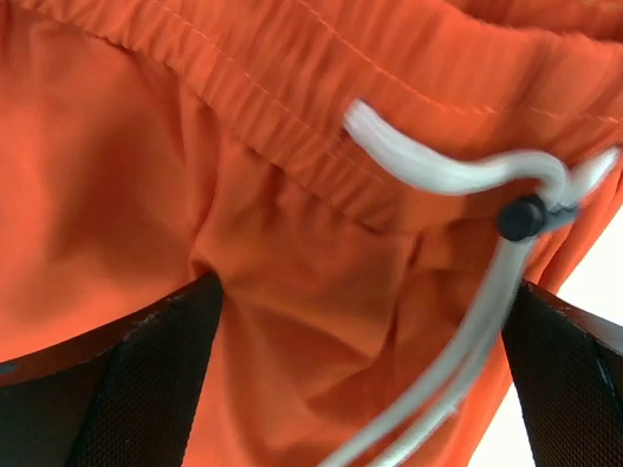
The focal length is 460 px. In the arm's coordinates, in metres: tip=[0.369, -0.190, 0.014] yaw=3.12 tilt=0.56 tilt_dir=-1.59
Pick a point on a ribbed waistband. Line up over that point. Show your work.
Ribbed waistband: pixel (283, 32)
Spot straight below the gripper: (353, 275)
Gap right in the picture ≈ -0.018 m
Gap up in the picture ≈ 0.073 m
Picture right, in the arm's axes = (cos(yaw), sin(yaw)) = (cos(3.12), sin(3.12)) = (-1.000, 0.022)
Picture up, in the arm's axes = (-sin(yaw), cos(yaw)) = (-0.022, -1.000)
Move = gap right * picture right + gap up * picture up = -0.018 * (-1.000, 0.022) + 0.073 * (-0.022, -1.000) = (0.016, -0.073) m
New position = tip + move = (0.369, -0.190) + (0.016, -0.073) = (0.385, -0.263) m
Length of the move = sqrt(0.016^2 + (-0.073)^2) = 0.075 m
Lined up already (within 0.02 m)? 0.075 >= 0.02, so no
